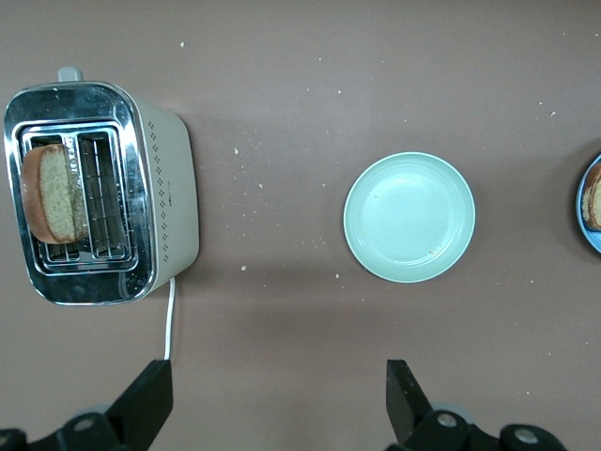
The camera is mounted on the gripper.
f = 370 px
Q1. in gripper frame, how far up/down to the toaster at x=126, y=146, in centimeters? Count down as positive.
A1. -13.1

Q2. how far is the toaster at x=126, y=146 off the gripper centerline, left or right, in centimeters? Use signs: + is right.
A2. -18.0

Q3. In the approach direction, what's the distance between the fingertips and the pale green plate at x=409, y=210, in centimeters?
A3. 40.6

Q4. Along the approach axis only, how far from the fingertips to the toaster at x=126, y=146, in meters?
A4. 0.235

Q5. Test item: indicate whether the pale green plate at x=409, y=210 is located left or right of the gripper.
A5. right

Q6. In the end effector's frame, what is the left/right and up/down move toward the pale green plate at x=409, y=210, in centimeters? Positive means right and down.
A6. (17.5, -5.6)

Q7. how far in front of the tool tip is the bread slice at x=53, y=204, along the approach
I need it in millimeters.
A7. 206

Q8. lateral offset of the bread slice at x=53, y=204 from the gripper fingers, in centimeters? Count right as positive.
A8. -24.3

